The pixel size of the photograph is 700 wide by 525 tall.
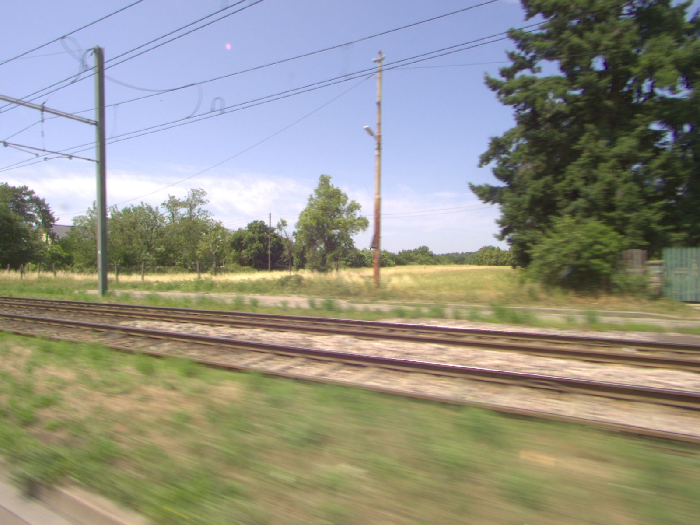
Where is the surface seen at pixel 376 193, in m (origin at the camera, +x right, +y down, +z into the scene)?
(1.26, -3.26, 21.18)

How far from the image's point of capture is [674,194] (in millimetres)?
23713

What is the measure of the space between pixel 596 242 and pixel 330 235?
2915 cm

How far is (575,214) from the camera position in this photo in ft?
62.1

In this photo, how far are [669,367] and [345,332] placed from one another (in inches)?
212

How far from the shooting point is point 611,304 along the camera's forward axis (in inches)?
608

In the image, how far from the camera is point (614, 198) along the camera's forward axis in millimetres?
18821

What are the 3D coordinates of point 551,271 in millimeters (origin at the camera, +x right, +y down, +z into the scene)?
(7540, 338, 16499)

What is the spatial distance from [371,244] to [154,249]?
57.6m

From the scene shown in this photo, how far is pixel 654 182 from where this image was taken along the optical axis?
762 inches

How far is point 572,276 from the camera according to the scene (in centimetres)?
1693

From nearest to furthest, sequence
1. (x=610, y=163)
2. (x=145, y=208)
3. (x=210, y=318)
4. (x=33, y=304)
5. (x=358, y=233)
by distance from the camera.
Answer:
(x=210, y=318) < (x=33, y=304) < (x=610, y=163) < (x=358, y=233) < (x=145, y=208)

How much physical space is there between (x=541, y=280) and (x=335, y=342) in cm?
1190

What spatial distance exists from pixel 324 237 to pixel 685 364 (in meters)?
37.7

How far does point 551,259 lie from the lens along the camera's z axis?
1646cm

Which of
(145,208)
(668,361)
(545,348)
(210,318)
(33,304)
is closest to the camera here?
(668,361)

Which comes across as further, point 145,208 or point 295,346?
point 145,208

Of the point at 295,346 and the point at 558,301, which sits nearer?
the point at 295,346

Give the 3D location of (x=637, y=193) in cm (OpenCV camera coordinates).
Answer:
(1185, -273, 1840)

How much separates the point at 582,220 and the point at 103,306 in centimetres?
2012

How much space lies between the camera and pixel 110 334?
9.51 m

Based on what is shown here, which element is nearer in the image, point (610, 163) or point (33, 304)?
point (33, 304)

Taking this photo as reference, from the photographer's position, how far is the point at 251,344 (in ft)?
25.4
